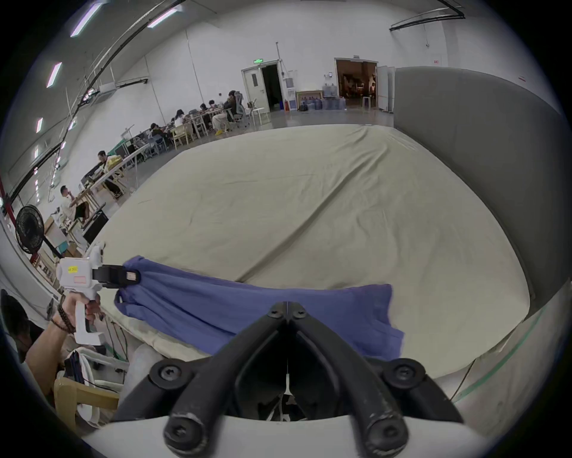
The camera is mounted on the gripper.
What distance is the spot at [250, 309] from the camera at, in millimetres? The depth is 194 mm.
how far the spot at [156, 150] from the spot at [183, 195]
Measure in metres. Best guess: 6.455 m.
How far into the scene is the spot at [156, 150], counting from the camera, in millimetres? Roughly 4581 mm from the viewpoint.
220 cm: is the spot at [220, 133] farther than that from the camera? Yes
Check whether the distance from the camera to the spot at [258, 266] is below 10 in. No
